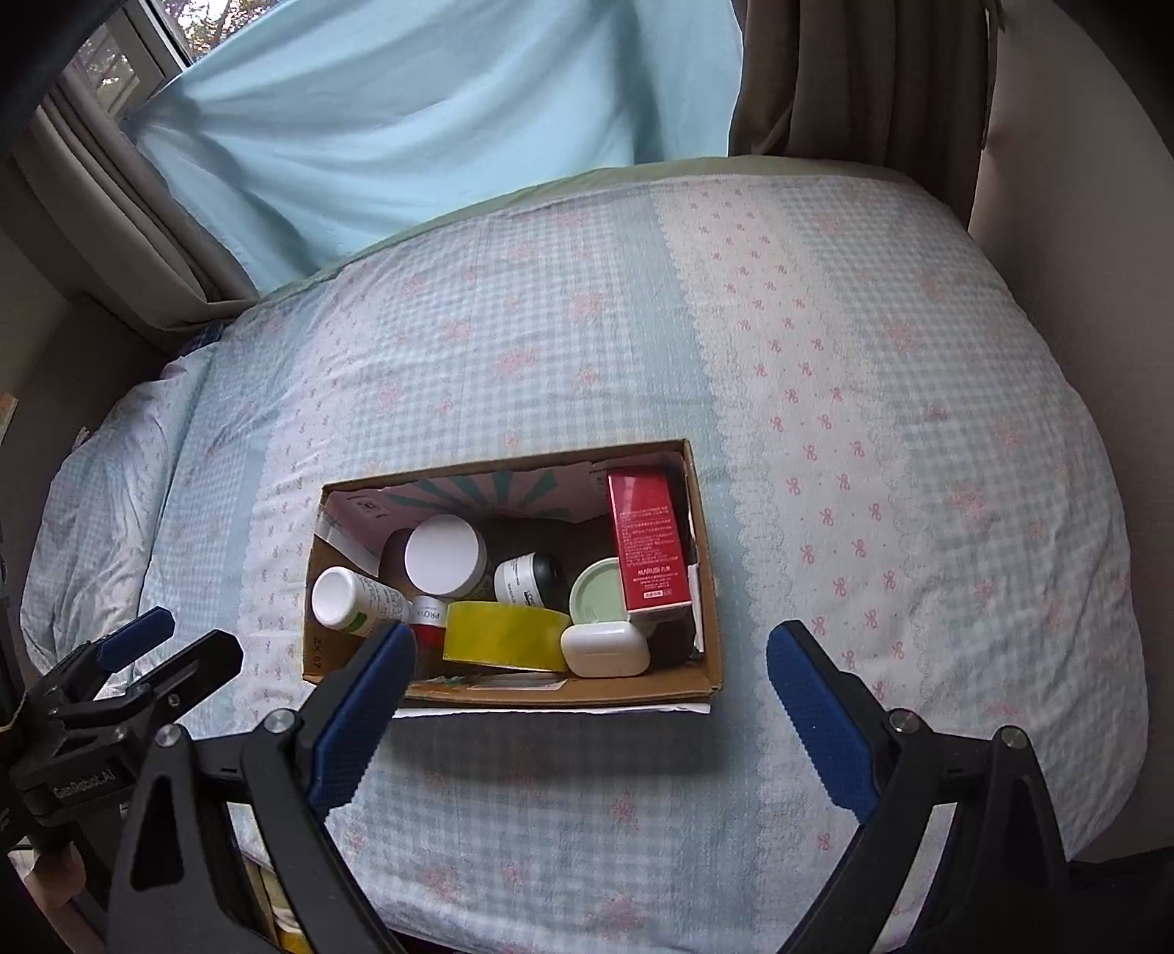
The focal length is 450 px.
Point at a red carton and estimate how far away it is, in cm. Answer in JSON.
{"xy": [654, 574], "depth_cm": 28.7}
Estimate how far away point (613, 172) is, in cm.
60.5
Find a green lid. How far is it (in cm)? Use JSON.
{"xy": [596, 594], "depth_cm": 33.4}
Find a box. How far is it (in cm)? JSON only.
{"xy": [544, 501], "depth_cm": 37.2}
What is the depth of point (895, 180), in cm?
48.6
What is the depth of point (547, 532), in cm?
39.8
